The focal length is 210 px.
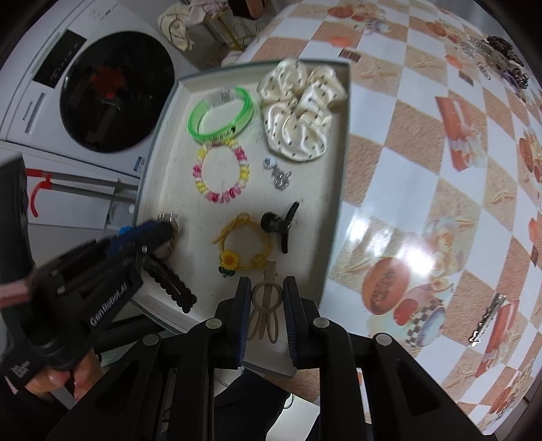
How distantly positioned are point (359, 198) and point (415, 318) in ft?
0.409

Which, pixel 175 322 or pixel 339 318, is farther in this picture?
pixel 175 322

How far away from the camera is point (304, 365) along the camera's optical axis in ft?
0.220

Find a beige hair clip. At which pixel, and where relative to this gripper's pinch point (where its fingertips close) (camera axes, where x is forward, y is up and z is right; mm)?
(266,305), offset (10, -15, 0)

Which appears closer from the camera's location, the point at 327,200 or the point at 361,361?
the point at 361,361

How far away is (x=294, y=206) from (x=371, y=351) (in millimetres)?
126

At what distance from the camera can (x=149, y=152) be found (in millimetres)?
207

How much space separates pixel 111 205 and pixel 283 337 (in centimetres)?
91.3

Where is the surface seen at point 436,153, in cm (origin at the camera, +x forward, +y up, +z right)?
(14.1, 7.6, 16.7)

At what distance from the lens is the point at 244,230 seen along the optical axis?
0.635 ft

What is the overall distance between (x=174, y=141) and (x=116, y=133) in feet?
2.020

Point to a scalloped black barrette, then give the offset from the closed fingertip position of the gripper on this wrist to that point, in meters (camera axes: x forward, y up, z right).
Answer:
(169, 282), offset (0.089, -0.022, -0.112)

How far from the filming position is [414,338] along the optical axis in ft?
0.460

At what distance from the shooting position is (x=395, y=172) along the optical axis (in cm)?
15.7

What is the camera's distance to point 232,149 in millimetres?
198

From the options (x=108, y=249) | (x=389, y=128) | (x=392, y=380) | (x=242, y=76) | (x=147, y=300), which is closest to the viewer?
(x=392, y=380)

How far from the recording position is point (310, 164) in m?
0.177

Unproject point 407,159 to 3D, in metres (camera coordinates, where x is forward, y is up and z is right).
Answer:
(0.153, 0.067, 0.132)

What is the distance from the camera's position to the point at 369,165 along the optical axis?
16.5 cm
